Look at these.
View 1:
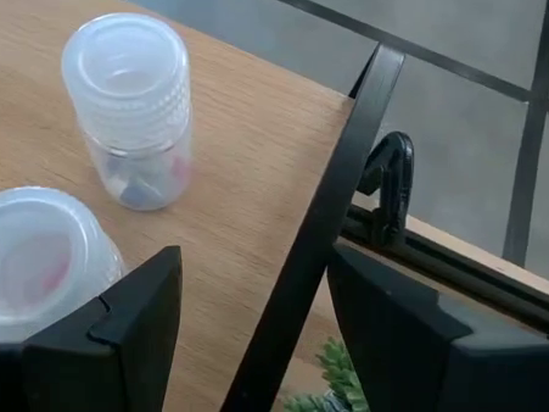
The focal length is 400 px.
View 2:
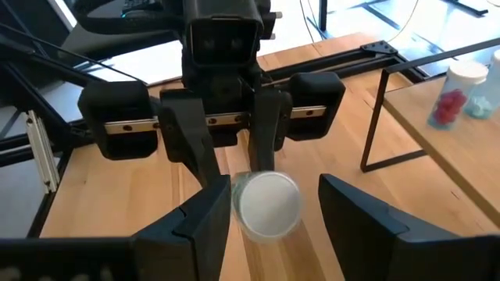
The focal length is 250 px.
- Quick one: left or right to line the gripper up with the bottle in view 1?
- left
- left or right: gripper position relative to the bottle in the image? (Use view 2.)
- left
